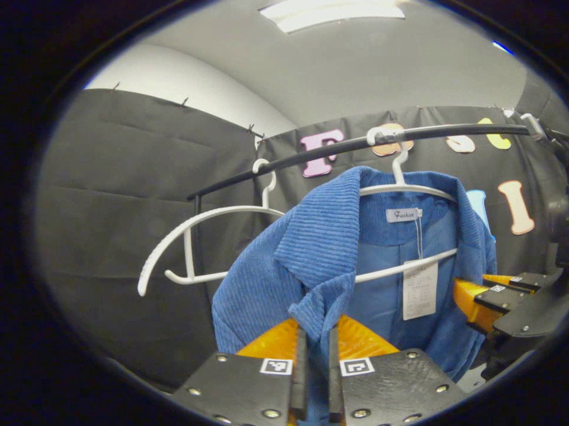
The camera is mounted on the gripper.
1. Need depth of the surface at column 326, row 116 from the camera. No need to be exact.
Roughly 2467 mm
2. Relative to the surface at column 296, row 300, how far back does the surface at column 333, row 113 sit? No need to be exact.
Roughly 2258 mm
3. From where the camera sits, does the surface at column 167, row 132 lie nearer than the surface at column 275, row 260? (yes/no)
No
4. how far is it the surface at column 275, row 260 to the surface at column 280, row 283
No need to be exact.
Roughly 22 mm
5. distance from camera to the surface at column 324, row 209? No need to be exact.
Roughly 149 mm
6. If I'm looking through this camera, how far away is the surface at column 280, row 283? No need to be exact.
Roughly 147 mm
